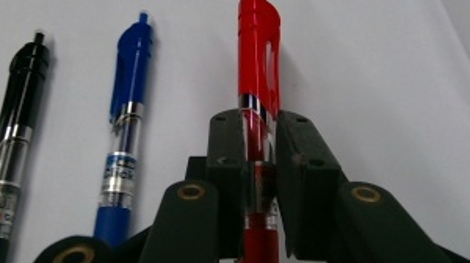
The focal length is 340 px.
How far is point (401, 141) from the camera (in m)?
0.14
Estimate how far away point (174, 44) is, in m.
0.17
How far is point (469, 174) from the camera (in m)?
0.13
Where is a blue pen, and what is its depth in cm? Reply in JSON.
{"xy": [112, 223], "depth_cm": 11.7}
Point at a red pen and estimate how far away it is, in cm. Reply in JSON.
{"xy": [257, 13], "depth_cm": 11.9}
